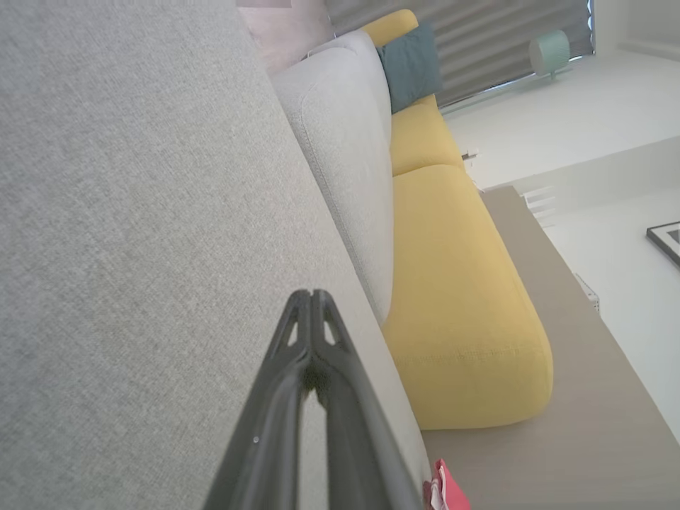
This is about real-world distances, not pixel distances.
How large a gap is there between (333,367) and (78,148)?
145 millimetres

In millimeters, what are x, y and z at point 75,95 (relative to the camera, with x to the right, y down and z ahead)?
(-116, -70, 142)

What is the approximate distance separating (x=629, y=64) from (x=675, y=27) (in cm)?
33.2

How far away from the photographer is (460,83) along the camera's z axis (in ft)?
11.29

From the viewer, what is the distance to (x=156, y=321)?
0.506 feet

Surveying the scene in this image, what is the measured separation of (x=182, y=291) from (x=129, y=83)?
11.2 cm

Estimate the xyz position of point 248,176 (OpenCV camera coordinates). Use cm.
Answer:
(-6.9, -6.0, 26.1)

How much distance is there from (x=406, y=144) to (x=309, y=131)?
1.52m

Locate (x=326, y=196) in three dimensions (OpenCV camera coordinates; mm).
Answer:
(-26, -106, 638)

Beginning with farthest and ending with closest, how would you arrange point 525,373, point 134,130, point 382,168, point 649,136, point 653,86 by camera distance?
1. point 653,86
2. point 649,136
3. point 382,168
4. point 525,373
5. point 134,130

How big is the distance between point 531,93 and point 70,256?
3.57 metres

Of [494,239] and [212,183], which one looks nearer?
[212,183]

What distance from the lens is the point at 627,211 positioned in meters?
1.84

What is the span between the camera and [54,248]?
120 millimetres

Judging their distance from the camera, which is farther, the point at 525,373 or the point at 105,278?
the point at 525,373

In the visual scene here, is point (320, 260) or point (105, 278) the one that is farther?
point (320, 260)

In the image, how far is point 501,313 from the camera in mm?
826

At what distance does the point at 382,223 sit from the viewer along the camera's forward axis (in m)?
0.89

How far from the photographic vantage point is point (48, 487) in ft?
0.34

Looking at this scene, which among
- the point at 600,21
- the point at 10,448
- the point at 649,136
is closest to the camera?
the point at 10,448

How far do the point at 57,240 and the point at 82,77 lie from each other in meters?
0.08

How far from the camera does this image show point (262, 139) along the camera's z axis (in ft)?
1.00

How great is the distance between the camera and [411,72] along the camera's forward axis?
2.54m
